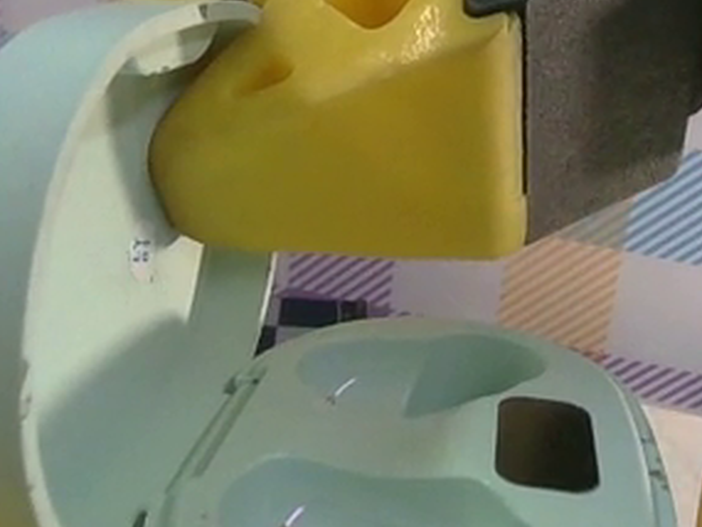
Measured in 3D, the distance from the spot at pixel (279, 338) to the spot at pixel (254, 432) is 54.8 centimeters.
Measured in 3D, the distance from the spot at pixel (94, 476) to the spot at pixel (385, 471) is 2.2 centimeters.
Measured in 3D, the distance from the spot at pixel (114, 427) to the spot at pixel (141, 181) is 2.3 centimeters.
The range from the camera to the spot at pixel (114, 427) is 8.4 centimeters.
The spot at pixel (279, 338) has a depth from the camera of 62.8 centimeters.
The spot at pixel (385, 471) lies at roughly 7.6 centimeters from the camera.
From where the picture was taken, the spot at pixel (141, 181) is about 9.3 centimeters away.
